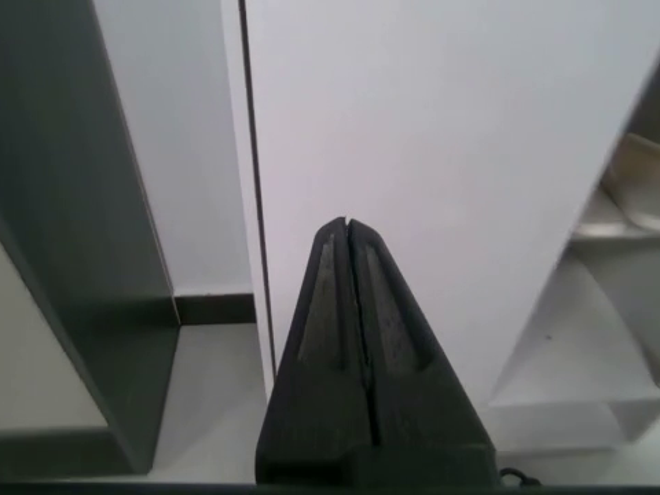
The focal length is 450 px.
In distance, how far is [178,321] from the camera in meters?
0.727

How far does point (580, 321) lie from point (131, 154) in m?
0.616

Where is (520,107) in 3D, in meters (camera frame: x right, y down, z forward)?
(0.111, -0.082, 0.268)

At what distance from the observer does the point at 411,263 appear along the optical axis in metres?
0.345

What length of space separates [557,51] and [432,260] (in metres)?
0.157

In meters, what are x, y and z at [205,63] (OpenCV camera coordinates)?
(-0.135, -0.199, 0.482)

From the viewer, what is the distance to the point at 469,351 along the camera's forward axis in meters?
0.430

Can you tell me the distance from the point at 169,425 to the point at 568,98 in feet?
2.004

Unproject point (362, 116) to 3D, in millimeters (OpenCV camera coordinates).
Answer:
(18, -76, 261)

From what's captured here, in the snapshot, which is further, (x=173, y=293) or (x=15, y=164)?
(x=173, y=293)

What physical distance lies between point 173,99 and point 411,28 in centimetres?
35.4

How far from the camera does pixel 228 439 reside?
0.610 metres

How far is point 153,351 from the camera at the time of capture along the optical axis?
60.5cm

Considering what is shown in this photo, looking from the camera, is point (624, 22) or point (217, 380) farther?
point (217, 380)

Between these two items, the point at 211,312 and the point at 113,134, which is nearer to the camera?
the point at 113,134

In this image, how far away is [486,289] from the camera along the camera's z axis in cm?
37.3

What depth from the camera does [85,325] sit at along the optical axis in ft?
1.353

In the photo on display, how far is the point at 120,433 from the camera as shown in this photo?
1.600 ft

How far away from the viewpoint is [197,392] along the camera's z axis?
0.657 meters

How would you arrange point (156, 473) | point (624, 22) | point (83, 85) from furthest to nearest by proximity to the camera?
point (156, 473) > point (83, 85) > point (624, 22)

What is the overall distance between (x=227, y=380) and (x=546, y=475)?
45.9 cm

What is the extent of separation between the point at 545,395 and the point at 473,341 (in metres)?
0.183

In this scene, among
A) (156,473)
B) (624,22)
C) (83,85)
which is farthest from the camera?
(156,473)
